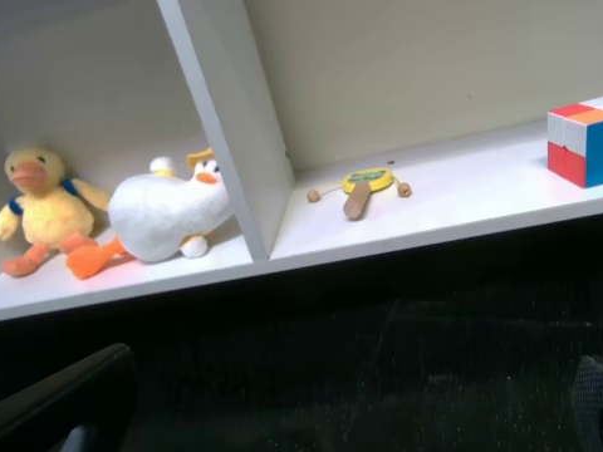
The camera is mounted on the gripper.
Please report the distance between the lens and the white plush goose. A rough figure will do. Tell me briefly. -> Close to 13 in.
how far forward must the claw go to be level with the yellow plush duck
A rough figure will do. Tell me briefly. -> I'd say 12 in.
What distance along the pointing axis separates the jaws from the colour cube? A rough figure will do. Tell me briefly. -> I'd say 8 in.
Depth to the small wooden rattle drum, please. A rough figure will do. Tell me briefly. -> Its depth is about 15 in.
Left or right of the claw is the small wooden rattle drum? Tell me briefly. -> Confirmed: right.
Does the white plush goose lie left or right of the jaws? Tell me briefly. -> Left, no doubt.
